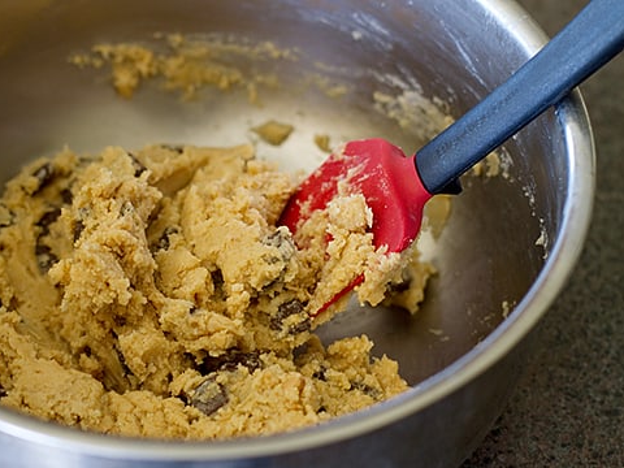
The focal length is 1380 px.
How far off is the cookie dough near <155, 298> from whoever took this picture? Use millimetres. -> 448 mm, roughly.
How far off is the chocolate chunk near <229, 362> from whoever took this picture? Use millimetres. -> 438 mm, roughly.
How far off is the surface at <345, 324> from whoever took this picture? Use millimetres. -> 489 mm, roughly.
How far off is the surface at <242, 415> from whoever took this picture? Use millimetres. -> 407 mm, roughly.
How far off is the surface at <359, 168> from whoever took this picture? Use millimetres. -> 467 mm, roughly.
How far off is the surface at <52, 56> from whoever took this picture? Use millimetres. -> 516 mm, roughly.
